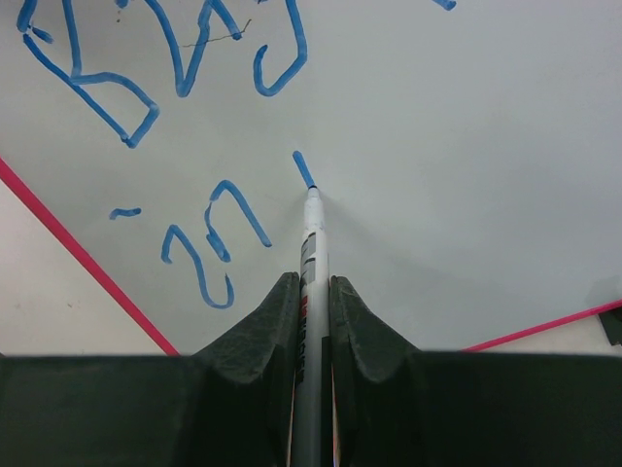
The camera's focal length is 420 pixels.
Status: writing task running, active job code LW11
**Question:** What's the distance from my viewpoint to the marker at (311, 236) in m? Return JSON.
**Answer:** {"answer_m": 0.154}

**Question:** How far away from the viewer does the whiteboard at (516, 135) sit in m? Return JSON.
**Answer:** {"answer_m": 0.177}

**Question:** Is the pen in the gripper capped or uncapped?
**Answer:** It is uncapped, with its tip on the board.

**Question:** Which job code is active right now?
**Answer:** LW11

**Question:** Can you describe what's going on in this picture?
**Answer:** A black gripper is holding a white marker with its tip against a pale writing board. Blue handwritten strokes cover the left and upper parts of the board, and a reddish edging runs along its sides.

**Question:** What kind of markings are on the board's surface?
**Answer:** Blue handwritten letters and strokes

